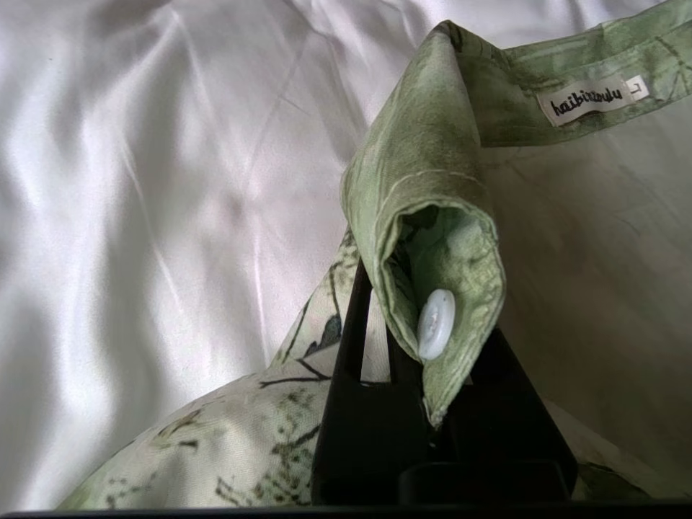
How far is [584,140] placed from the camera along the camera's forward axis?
192mm

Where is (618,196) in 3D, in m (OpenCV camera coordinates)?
(0.108, -0.025, 0.182)

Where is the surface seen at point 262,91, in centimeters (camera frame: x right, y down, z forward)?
(-3.3, -6.6, 18.6)

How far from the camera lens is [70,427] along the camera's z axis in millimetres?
131

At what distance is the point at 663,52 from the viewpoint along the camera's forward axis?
0.662 ft

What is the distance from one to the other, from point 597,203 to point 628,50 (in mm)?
78

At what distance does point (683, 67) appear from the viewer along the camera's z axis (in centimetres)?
20.2

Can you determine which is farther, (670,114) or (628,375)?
(670,114)

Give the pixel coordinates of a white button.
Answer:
[435, 323]

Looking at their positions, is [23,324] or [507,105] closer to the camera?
[23,324]

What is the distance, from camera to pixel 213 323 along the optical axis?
5.81 inches

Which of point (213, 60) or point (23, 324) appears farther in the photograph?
point (213, 60)

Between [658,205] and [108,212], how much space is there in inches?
8.09

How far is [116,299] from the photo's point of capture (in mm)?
148

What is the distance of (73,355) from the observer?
5.52 inches

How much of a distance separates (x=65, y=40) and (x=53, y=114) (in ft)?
0.12

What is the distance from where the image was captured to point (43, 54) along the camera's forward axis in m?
0.18

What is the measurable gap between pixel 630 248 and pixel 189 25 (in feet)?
0.65
